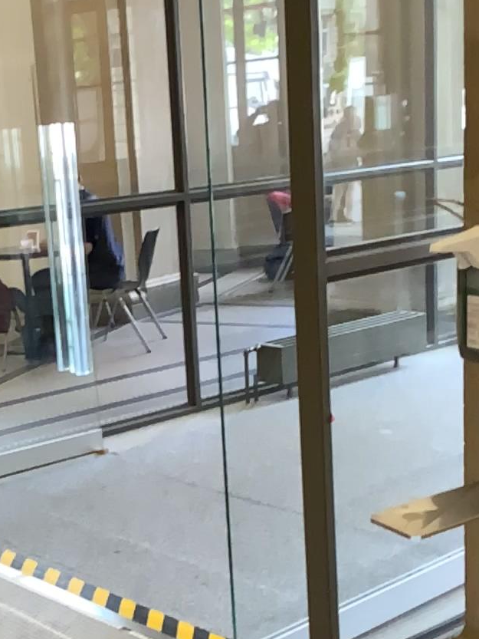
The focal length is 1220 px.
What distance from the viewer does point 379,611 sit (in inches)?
144

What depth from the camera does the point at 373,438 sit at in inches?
198

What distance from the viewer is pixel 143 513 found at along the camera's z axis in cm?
477

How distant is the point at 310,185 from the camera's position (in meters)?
2.93

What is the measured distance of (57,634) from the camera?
365 centimetres

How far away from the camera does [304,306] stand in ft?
9.79
